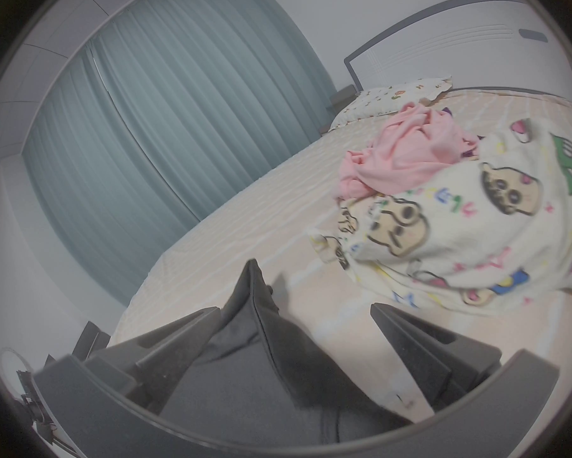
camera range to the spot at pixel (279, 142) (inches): 50
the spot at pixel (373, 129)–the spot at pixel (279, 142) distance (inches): 35
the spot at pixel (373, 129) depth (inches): 21
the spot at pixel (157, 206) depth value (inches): 48
